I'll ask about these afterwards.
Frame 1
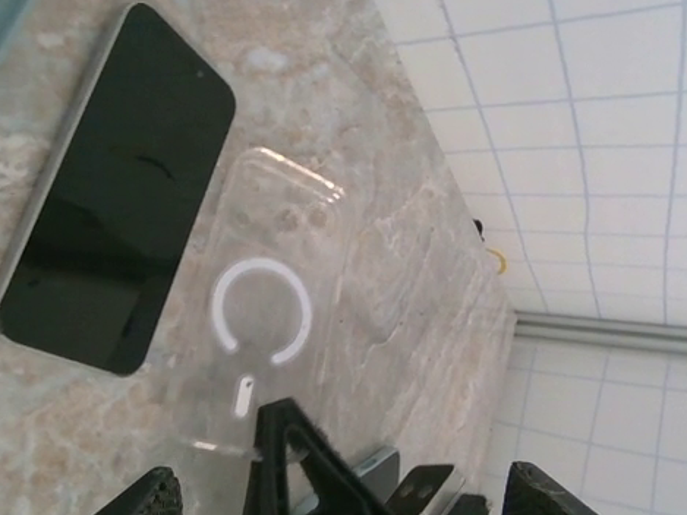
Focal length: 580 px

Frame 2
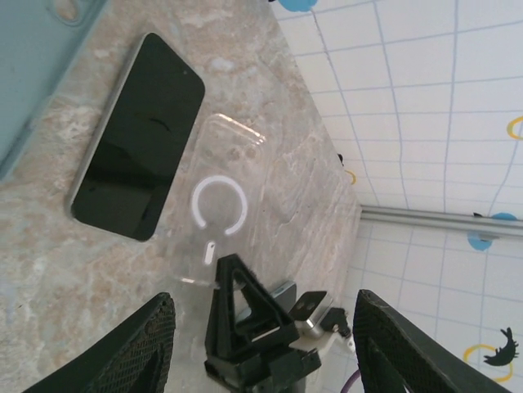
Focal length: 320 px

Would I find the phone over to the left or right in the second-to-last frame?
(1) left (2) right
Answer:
1
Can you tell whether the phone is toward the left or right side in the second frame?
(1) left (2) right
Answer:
1
